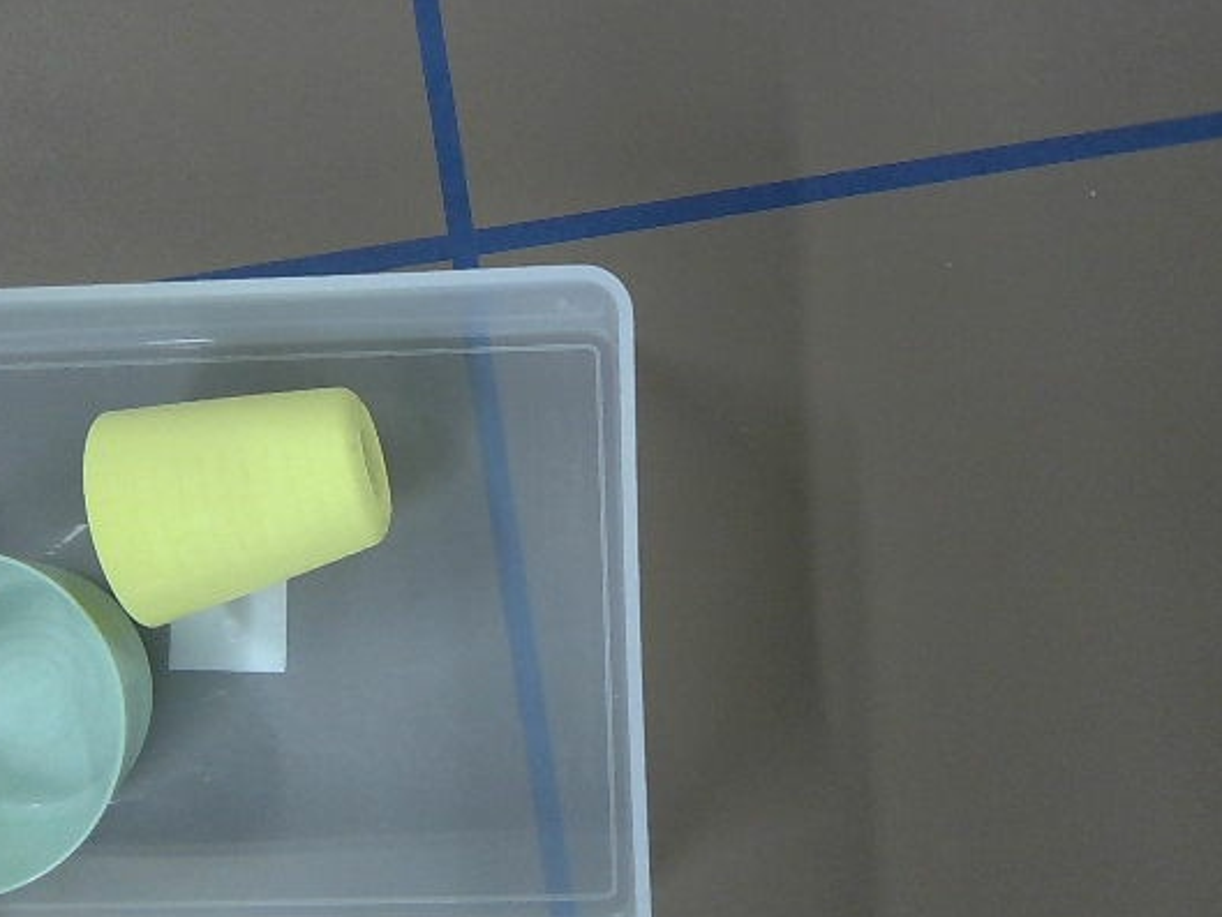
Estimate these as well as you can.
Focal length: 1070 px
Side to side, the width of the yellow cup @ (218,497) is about 6.5 cm.
